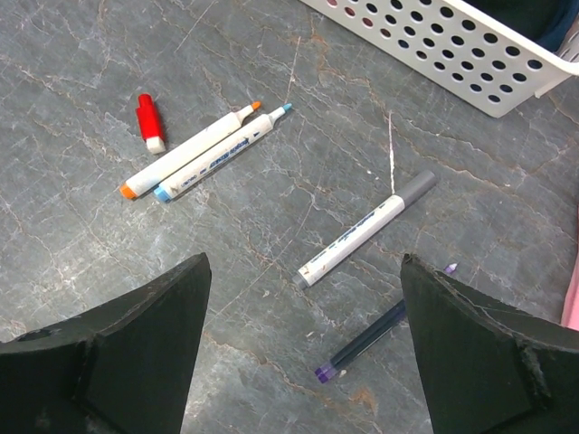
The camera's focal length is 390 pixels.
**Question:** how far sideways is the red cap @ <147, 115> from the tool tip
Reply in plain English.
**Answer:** My estimate is 10.8 centimetres left.

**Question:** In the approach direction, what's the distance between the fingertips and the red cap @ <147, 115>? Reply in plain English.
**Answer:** Still 13.8 centimetres.

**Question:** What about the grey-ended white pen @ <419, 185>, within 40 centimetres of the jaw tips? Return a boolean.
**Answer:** true

